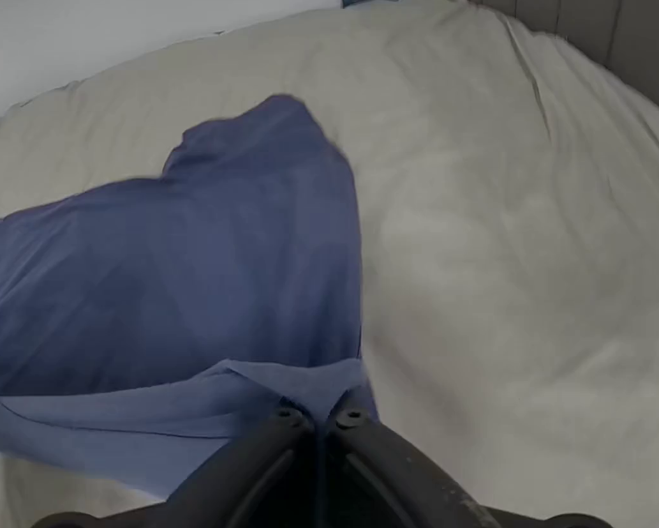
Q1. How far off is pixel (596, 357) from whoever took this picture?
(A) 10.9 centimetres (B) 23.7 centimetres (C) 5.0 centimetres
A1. (B)

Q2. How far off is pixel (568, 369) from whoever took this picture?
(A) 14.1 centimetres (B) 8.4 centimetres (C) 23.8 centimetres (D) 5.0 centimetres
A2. (C)

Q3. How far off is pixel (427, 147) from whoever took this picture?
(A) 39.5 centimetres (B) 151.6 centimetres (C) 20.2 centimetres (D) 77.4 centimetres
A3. (A)

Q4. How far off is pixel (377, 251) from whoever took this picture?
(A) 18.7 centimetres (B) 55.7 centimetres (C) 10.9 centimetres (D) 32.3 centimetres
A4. (D)

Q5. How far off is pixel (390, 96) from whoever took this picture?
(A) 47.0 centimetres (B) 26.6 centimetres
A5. (A)

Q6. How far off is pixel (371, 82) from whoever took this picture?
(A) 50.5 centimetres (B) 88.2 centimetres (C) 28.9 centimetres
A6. (A)

